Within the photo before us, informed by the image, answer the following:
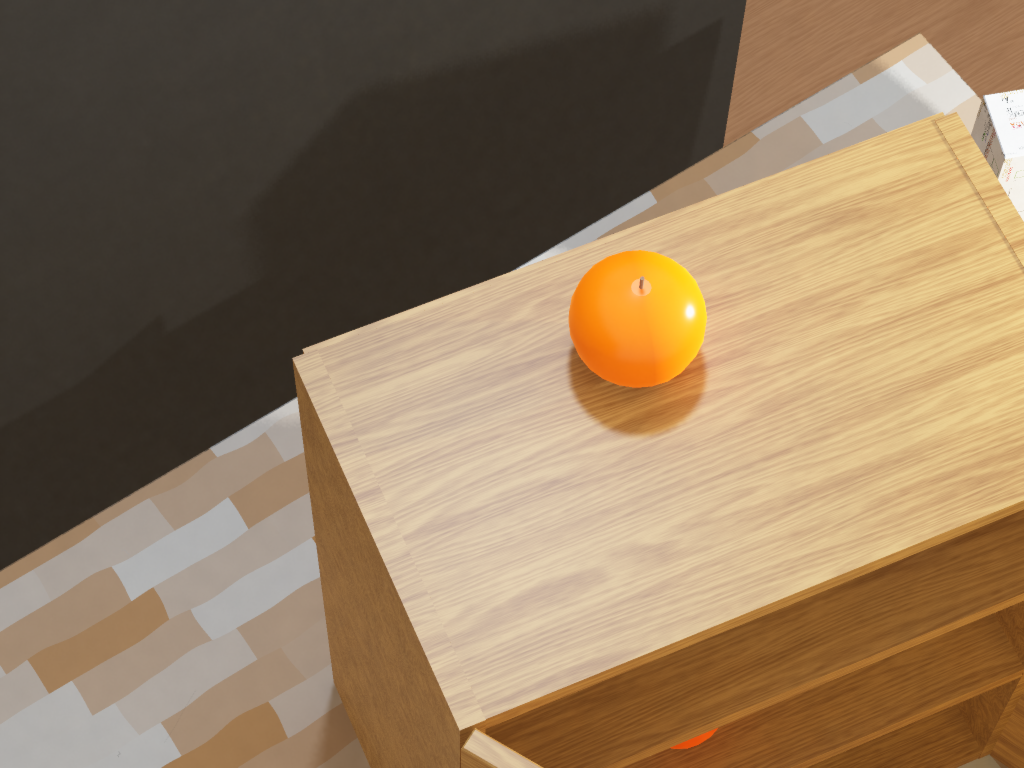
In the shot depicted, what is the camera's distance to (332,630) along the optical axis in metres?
1.829

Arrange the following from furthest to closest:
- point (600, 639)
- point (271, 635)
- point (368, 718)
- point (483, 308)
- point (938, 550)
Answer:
point (271, 635) → point (368, 718) → point (938, 550) → point (483, 308) → point (600, 639)

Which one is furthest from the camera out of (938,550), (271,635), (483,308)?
(271,635)

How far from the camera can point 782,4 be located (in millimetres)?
3171

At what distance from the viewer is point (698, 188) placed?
7.103 ft

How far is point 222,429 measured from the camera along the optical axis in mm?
2575

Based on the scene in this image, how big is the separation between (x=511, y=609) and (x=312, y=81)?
0.852m

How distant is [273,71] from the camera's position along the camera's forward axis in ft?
6.966

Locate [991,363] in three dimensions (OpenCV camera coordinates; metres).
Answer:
(0.279, -0.012, 1.502)

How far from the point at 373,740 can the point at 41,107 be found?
548 millimetres

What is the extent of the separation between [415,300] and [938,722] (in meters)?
0.863

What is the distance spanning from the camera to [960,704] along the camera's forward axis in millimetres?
1930

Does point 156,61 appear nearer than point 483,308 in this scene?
No

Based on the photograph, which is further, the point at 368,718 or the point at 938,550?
the point at 368,718

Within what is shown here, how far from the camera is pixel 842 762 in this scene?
191.6 cm

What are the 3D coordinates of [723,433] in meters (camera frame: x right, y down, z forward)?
(0.121, 0.028, 1.479)

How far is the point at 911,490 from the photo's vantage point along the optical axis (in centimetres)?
146.4

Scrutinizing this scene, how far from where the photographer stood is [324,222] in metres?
2.372

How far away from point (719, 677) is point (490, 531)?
22.1cm

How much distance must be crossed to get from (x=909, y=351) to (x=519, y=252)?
1.189m

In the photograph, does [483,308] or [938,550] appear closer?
[483,308]

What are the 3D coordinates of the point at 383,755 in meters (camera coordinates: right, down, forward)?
(-0.090, 0.260, 1.807)

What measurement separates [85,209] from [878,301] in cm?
82.6
